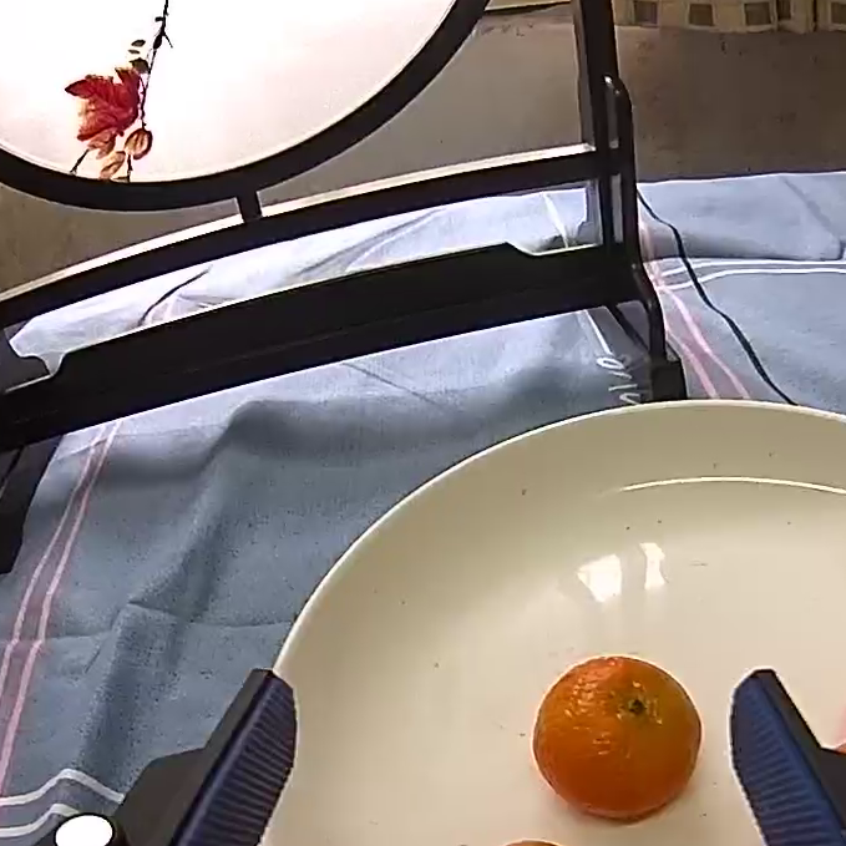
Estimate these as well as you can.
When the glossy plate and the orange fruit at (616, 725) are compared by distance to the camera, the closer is the orange fruit.
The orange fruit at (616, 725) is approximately 4.2 cm in width.
